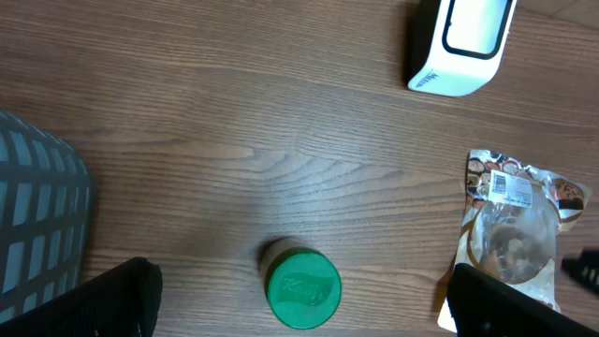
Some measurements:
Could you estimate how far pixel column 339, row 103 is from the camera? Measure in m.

0.369

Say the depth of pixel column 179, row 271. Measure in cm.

31.9

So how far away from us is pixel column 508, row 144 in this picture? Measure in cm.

41.6

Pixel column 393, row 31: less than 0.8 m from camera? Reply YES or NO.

YES

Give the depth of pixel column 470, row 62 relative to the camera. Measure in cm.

33.7

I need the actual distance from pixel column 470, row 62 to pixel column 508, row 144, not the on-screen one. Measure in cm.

15.2

